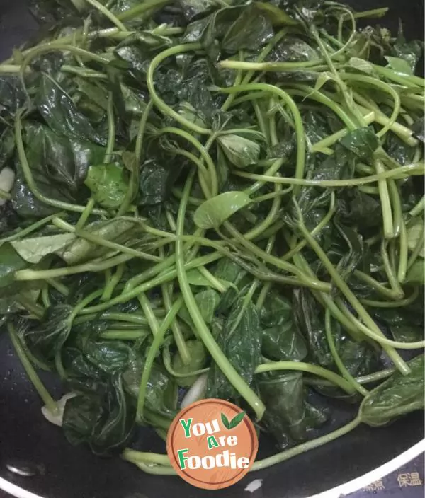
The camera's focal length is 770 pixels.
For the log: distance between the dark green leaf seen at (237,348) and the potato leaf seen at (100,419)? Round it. ~9 cm
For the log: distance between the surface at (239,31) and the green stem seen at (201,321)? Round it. ~17 cm
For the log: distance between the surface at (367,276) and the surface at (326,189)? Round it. ~6 cm
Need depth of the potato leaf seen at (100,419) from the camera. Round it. ~44 cm
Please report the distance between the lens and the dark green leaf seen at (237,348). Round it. ~42 cm
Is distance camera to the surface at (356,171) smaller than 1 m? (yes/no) yes
